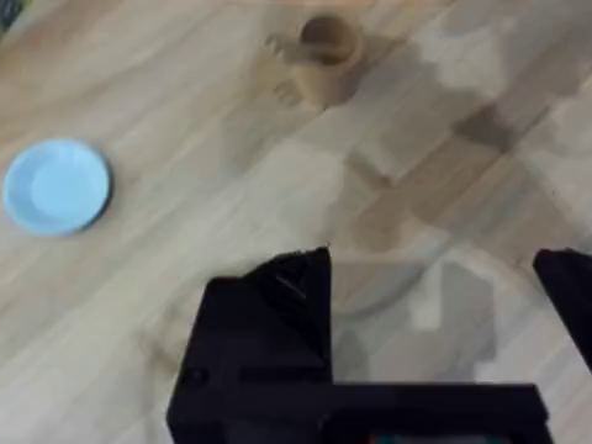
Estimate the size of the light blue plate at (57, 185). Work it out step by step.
Actual span ≈ 8.4 cm
Edge pixels: (1, 187), (111, 187)
Span in the image = 111 - 1 = 110 px
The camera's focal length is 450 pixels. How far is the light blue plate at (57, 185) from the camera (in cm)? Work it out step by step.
Depth = focal length * actual span / span in the image = 450 * 8.4 / 110 = 34.4 cm
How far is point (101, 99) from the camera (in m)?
0.383
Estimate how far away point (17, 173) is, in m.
0.356
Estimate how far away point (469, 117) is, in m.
0.401
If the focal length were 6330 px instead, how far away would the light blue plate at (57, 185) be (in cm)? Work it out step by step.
Depth = focal length * actual span / span in the image = 6330 * 8.4 / 110 = 483.4 cm
